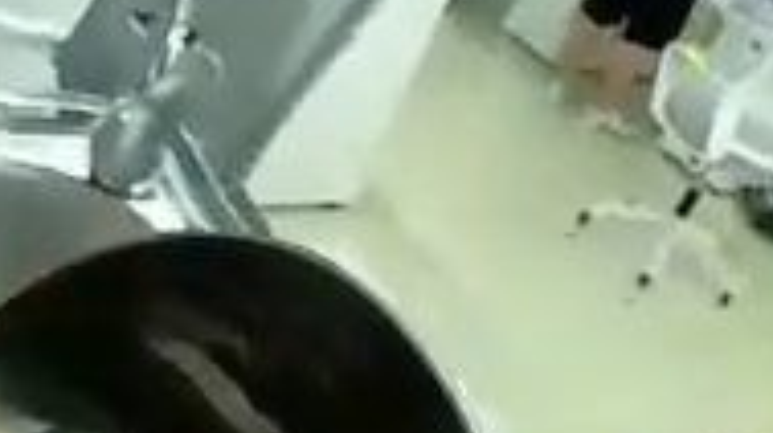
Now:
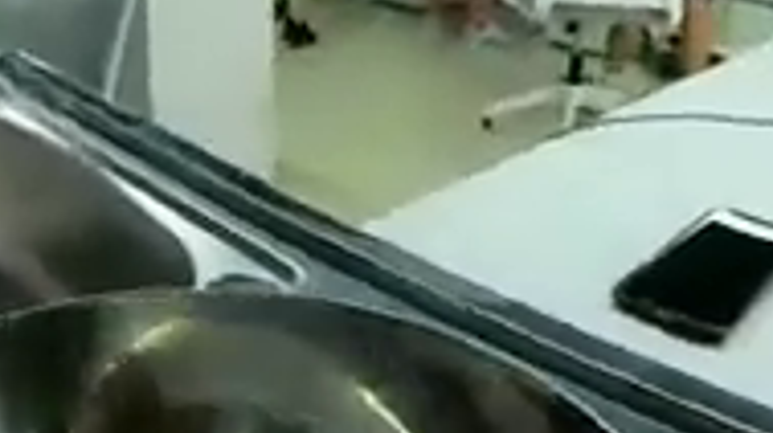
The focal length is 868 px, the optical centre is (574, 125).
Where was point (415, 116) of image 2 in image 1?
[510, 178]
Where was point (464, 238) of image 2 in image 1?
out of view
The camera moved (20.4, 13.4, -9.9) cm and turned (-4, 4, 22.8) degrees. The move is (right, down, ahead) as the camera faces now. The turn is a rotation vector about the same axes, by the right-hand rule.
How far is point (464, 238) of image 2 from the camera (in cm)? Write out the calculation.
Same point in image 1: out of view, so can't triangulate
Depth ≈ 55.8 cm
